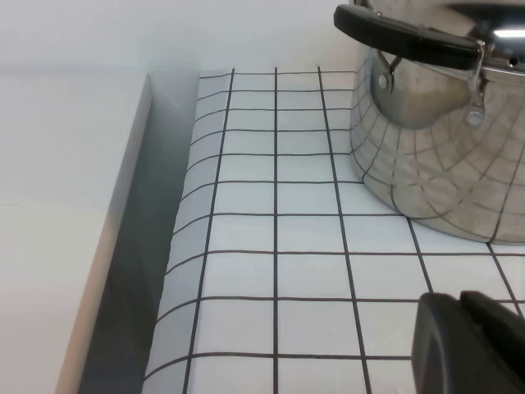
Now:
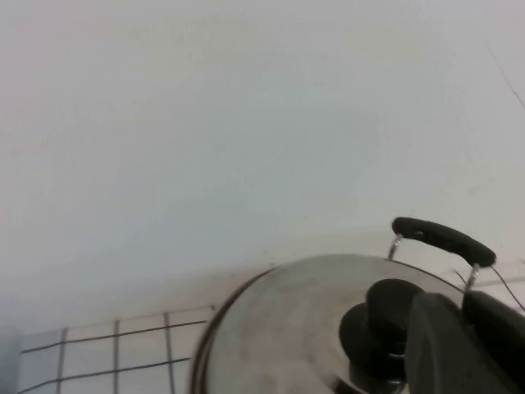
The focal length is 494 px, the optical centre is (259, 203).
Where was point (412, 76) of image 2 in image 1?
out of view
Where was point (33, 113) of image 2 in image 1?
out of view
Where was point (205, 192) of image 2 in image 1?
out of view
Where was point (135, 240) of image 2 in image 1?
out of view
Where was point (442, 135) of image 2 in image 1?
out of view
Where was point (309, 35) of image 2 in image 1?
out of view
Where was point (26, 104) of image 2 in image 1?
out of view
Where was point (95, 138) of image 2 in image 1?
out of view
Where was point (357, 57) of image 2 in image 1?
out of view
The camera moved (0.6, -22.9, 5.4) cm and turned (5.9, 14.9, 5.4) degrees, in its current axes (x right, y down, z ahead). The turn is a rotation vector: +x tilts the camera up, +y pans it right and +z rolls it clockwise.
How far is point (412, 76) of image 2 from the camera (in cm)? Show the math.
Match in image 1: out of view, so can't triangulate
Depth by eye ~ 43.3 cm
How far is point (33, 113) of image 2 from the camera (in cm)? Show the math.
Match in image 1: out of view, so can't triangulate
Depth by eye ~ 37.3 cm
